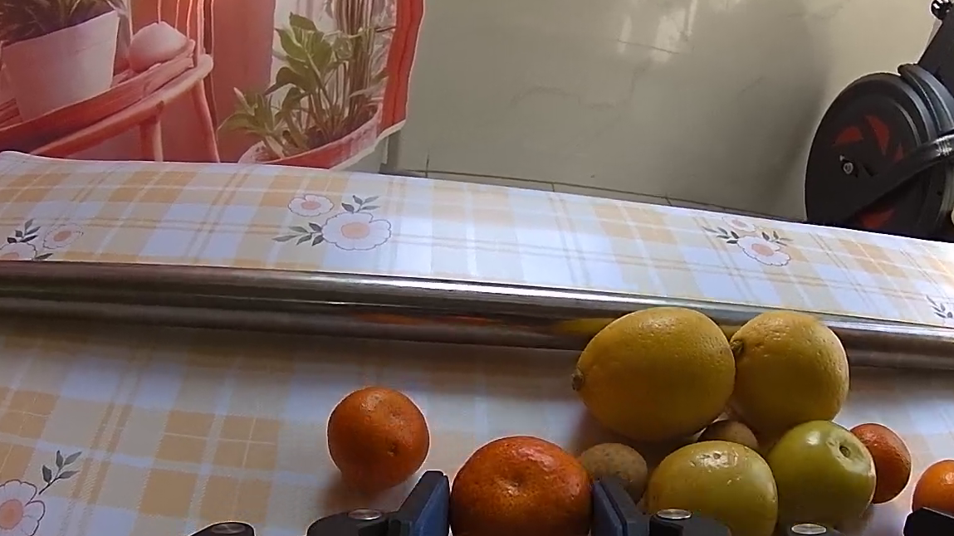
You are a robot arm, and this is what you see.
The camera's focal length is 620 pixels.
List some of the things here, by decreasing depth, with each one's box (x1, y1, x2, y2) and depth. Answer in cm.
- yellow lemon: [730, 312, 849, 443], 23.7 cm
- yellow lemon: [573, 307, 736, 441], 22.7 cm
- green apple: [767, 421, 876, 528], 20.8 cm

